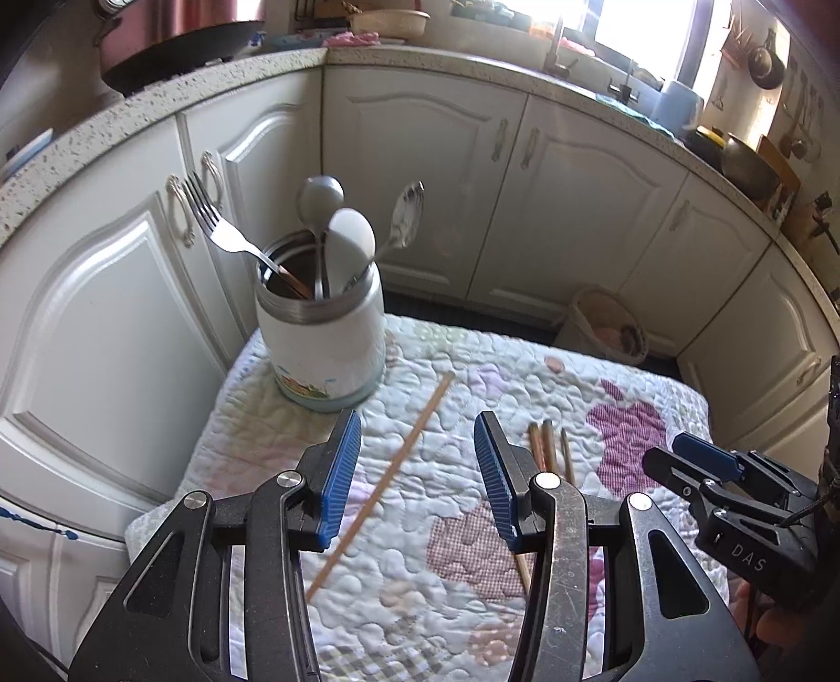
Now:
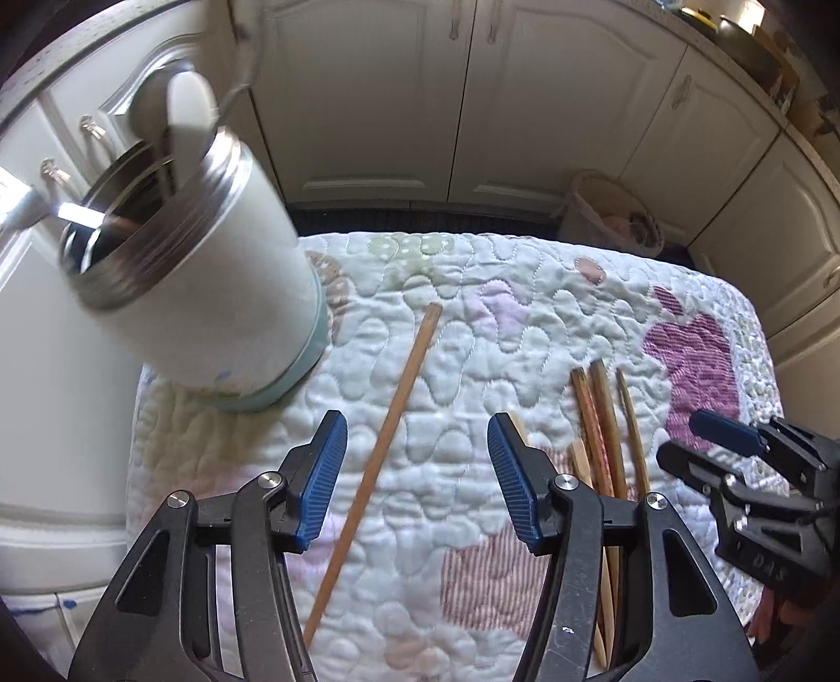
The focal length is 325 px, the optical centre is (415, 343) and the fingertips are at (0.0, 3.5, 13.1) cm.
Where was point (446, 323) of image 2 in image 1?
[455, 384]
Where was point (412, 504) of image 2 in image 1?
[418, 484]
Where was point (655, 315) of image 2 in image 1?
[599, 398]
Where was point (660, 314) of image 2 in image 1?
[603, 398]
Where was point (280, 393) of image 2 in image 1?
[348, 404]
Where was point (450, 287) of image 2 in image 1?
[460, 363]
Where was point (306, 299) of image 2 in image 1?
[378, 352]
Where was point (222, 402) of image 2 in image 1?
[311, 400]
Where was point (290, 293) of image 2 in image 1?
[373, 346]
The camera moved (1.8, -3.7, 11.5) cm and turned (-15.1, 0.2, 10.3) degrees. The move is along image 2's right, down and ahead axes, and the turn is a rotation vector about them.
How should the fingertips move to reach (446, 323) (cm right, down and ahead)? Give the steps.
In image 1: (455, 384)
Lens distortion: small
Corrected for the turn = (455, 384) rotated by (15.1, -0.2, -10.3) degrees = (453, 291)
Parallax in y = 291 − 323 = -32 px
Pixels from centre = 291 − 343 = -52 px
Depth = (focal length × move down − pixels from centre × move ahead) ÷ parallax = (325 × (-3.7) − (-52) × 11.5) ÷ (-32) = (-1202.5 − (-598)) ÷ (-32) = -604.5 ÷ (-32) = 18.9 cm
Right of the camera = (x − centre x) × depth ÷ focal length = (446 − 415) × 18.9 ÷ 325 = 1.8 cm
Down from the camera = (y − centre y) × depth ÷ focal length = (323 − 343) × 18.9 ÷ 325 = -1.2 cm
Offset = (right, down, depth) − fingertips = (1.8, -1.2, 18.9) − (0.0, 3.5, 13.1) = (1.8, -4.7, 5.8) cm
Between the fingers? no
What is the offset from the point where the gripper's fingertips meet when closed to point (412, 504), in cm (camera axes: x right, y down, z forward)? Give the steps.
In image 1: (418, 484)
Lens distortion: small
Corrected for the turn = (418, 484) rotated by (15.1, -0.2, -10.3) degrees = (433, 389)
Parallax in y = 389 − 504 = -115 px
Pixels from centre = 389 − 343 = 46 px
Depth = (focal length × move down − pixels from centre × move ahead) ÷ parallax = (325 × (-3.7) − 46 × 11.5) ÷ (-115) = (-1202.5 − 529) ÷ (-115) = -1731.5 ÷ (-115) = 15.1 cm
Right of the camera ≈ -0.1 cm
Down from the camera ≈ 8.2 cm
Offset = (right, down, depth) − fingertips = (-0.1, 8.2, 15.1) − (0.0, 3.5, 13.1) = (-0.1, 4.7, 2.0) cm
Between the fingers? no
